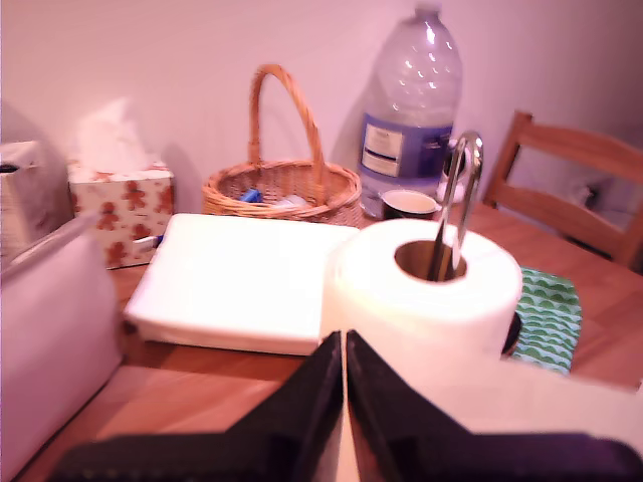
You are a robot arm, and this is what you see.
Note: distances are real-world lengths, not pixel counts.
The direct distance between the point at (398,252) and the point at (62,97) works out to 52.4 centimetres.
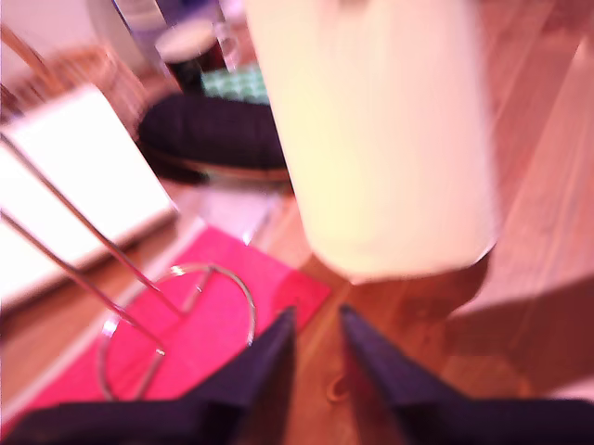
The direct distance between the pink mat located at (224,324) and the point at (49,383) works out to 15.6 centimetres.
